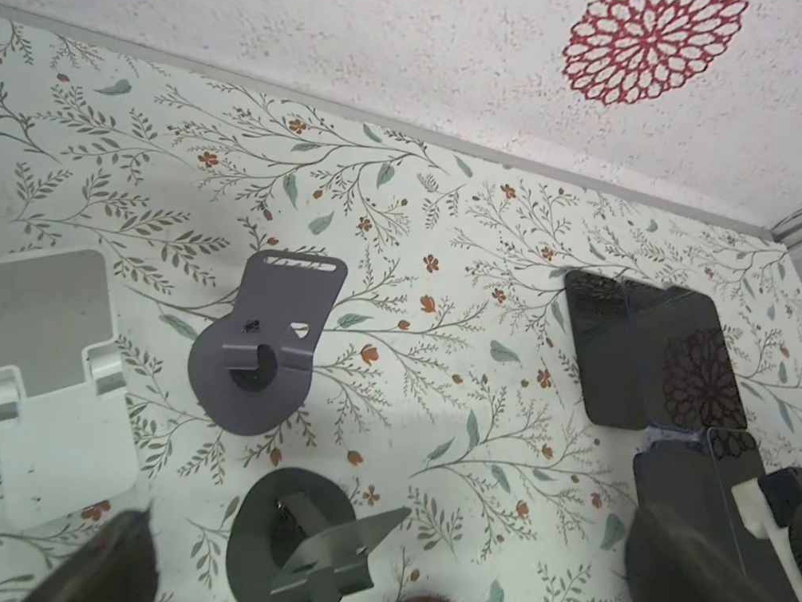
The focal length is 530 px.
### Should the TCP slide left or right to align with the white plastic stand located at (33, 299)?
left

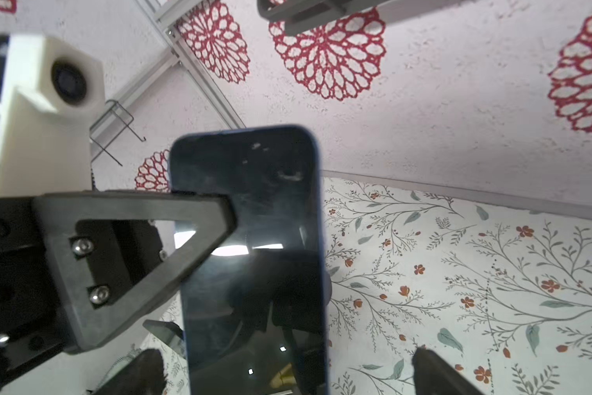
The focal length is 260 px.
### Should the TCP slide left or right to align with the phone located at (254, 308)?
left

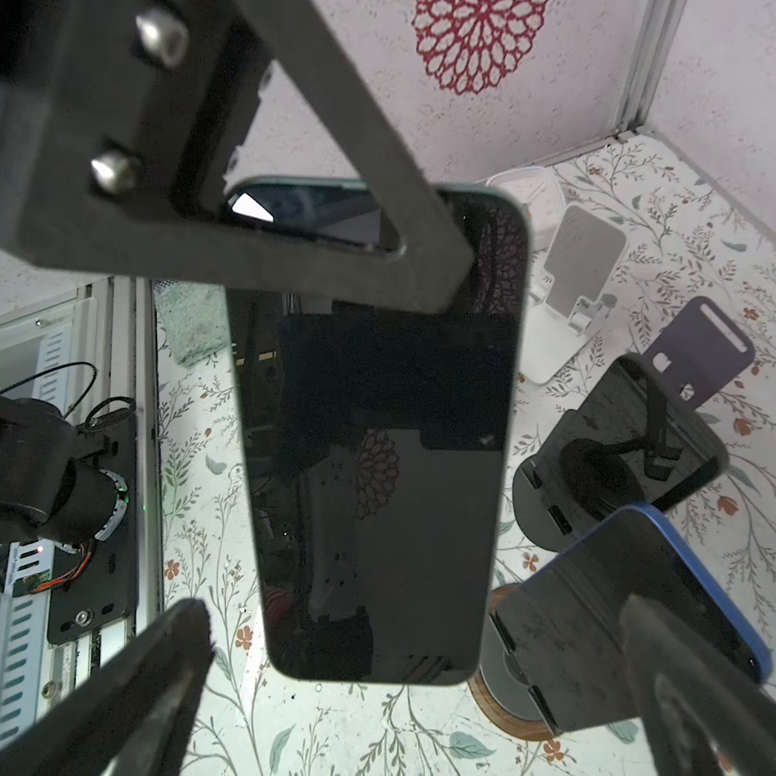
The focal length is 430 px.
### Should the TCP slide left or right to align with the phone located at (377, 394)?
left

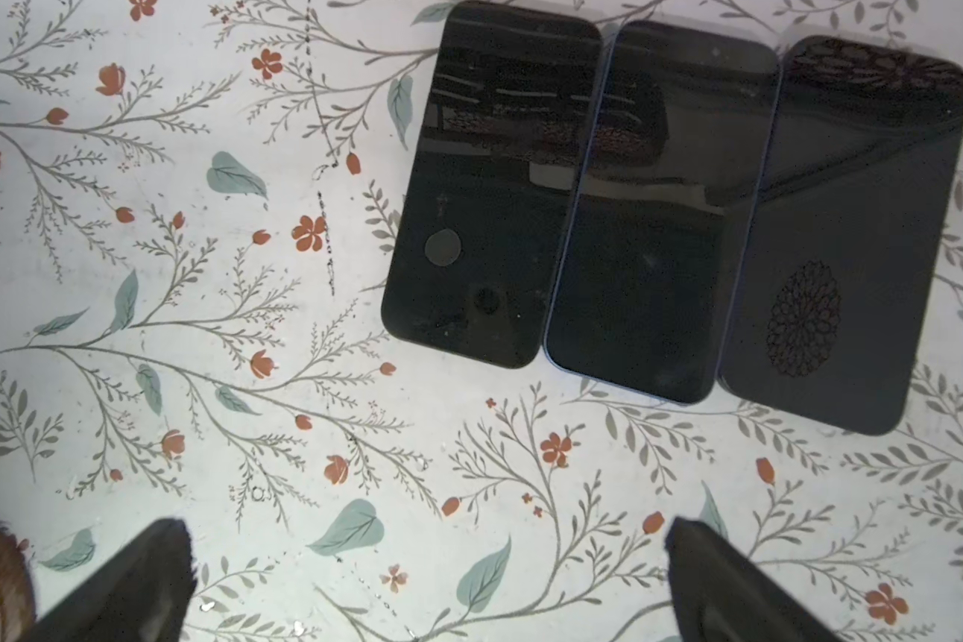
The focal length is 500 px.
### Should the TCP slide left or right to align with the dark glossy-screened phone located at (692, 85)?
right

